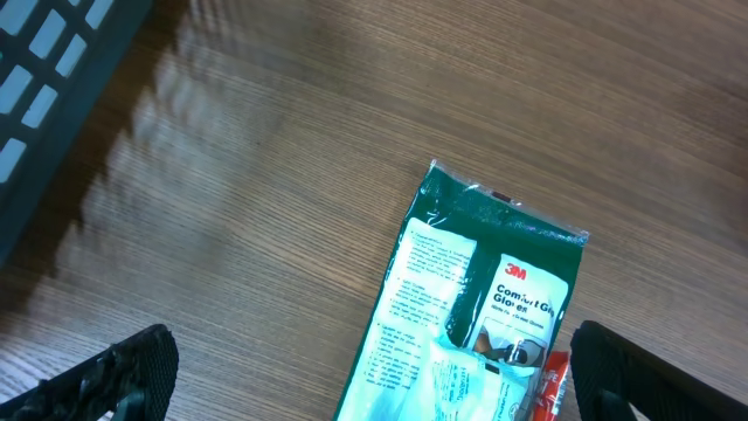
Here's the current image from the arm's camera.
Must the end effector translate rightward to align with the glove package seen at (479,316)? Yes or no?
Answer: Yes.
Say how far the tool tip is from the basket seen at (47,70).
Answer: 27.1 cm.
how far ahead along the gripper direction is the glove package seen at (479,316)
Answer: 13.6 cm.
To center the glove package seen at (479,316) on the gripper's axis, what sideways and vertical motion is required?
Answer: 7.4 cm to the right, then 11.0 cm down.
